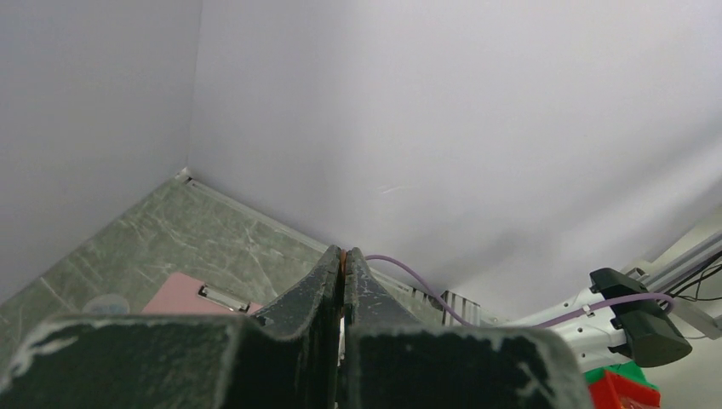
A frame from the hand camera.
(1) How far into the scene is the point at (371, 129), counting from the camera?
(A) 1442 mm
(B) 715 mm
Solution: B
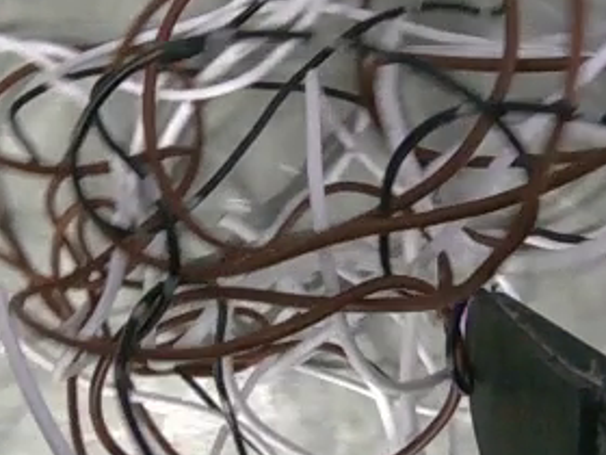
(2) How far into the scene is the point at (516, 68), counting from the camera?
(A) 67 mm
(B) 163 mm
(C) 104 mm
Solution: B
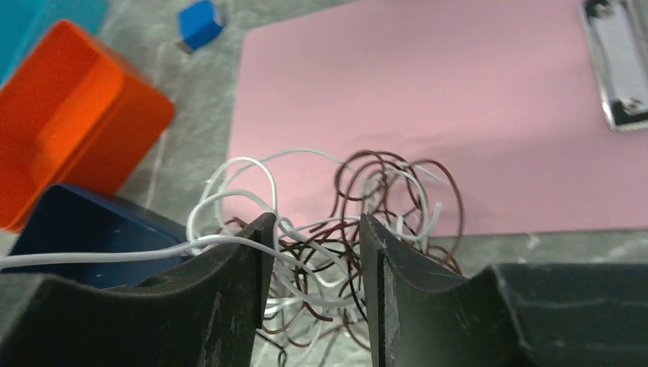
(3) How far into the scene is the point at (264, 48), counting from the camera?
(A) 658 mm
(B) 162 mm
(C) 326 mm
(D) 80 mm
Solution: C
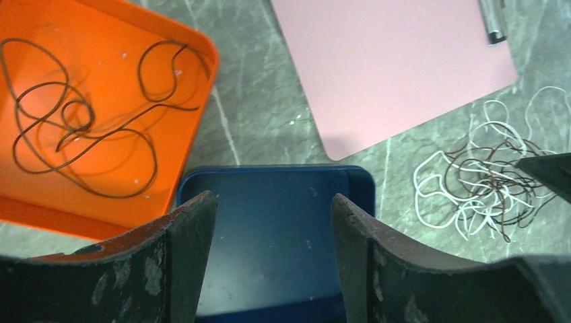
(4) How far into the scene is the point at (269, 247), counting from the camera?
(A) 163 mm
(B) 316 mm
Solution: B
